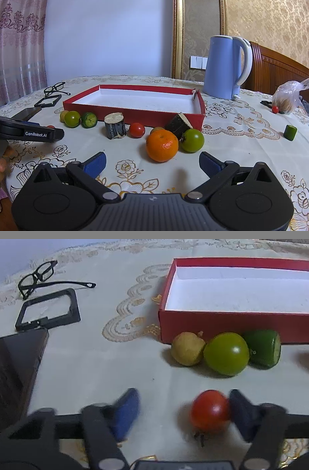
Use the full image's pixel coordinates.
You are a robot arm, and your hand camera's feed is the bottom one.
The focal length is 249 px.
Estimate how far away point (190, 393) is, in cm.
18.0
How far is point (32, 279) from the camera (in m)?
0.425
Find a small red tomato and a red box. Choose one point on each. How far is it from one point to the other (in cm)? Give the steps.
Small red tomato: at (210, 411), depth ≈ 13.8 cm
Red box: at (287, 330), depth ≈ 21.4 cm
Gap in the image plane ≈ 9.2 cm
Depth gap = 21.4 - 13.8 = 7.6 cm
Straight-line distance = sqrt(gap in the image plane^2 + depth gap^2) = sqrt(9.2^2 + 7.6^2) = 11.9 cm
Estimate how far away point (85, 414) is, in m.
0.090
